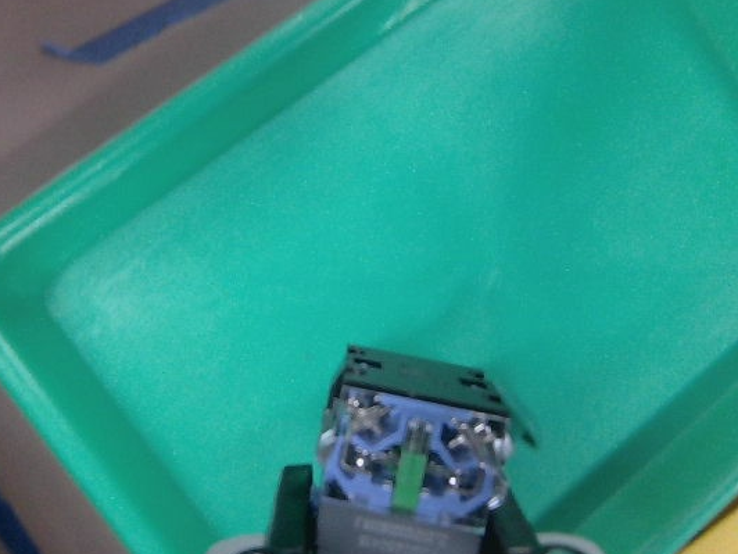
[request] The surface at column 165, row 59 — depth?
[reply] ~25.1 cm
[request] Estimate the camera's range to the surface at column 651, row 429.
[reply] ~28.6 cm
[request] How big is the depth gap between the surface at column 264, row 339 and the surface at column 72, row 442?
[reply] ~3.7 cm
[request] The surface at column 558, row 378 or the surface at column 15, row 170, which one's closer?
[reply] the surface at column 15, row 170
